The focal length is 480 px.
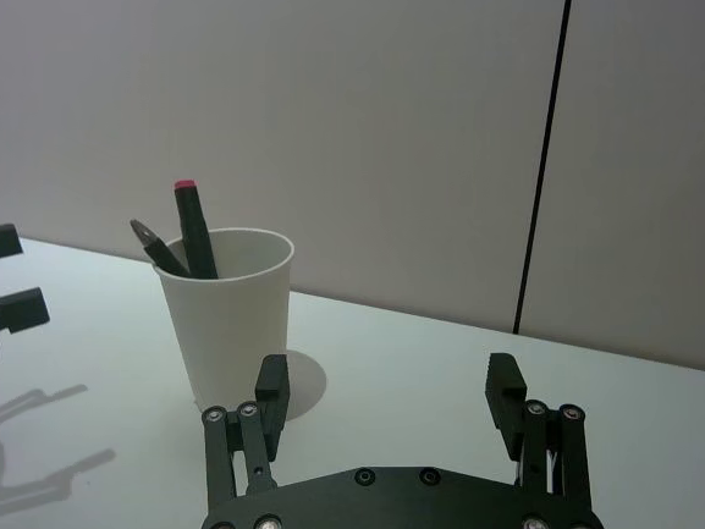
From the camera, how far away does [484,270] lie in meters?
0.430

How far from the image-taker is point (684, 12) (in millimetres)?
307

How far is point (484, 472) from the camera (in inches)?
11.47

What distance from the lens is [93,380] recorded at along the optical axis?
0.368 meters

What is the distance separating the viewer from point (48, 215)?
24.35 inches

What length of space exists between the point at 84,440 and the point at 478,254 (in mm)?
332

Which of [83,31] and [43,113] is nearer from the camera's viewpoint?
[83,31]

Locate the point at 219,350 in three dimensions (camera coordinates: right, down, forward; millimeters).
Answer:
(-81, 52, 293)

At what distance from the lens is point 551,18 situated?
1.105 ft

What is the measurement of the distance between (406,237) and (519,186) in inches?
4.35

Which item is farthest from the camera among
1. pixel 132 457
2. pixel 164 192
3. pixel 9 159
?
pixel 9 159

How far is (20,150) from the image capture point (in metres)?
0.590

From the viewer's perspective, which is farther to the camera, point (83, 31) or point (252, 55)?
point (83, 31)

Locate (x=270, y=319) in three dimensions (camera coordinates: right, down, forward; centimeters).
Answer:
(-5.1, 3.4, 30.1)

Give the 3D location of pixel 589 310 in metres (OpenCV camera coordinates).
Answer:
(0.204, 0.040, 0.408)

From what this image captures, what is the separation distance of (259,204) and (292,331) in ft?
0.457

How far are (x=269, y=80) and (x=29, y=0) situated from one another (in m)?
0.286

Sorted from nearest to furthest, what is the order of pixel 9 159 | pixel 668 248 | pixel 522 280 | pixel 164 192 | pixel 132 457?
1. pixel 132 457
2. pixel 668 248
3. pixel 522 280
4. pixel 164 192
5. pixel 9 159

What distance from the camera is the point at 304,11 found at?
1.309ft

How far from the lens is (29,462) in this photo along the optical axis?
0.292 m

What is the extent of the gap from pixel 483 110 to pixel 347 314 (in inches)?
8.77

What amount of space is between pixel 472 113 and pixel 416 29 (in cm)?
7.8

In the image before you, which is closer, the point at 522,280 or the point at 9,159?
the point at 522,280
